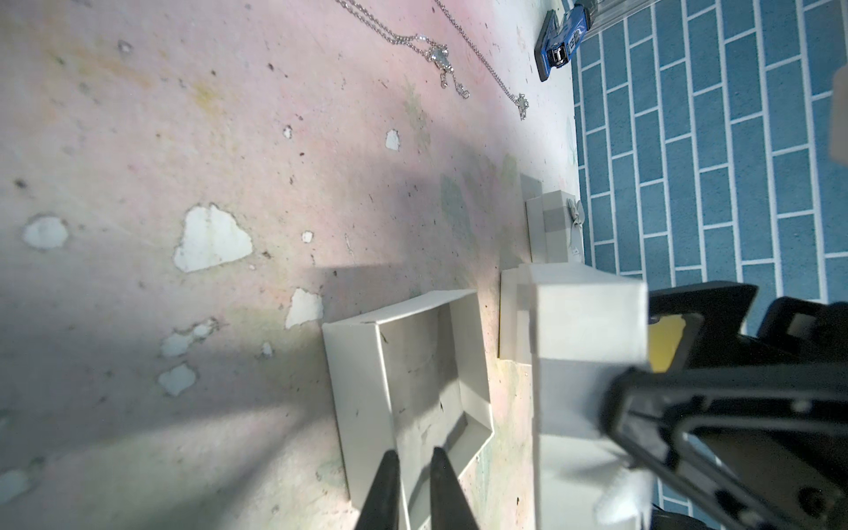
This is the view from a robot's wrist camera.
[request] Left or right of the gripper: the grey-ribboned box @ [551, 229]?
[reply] right
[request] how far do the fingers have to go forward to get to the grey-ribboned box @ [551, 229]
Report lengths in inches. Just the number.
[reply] 8.8
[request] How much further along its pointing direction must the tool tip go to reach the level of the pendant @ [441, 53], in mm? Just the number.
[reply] 166
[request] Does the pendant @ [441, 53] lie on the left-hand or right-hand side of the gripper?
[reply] right
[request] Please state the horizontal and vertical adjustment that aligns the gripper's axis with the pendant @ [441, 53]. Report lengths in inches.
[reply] 0.7 to the right, 4.9 up
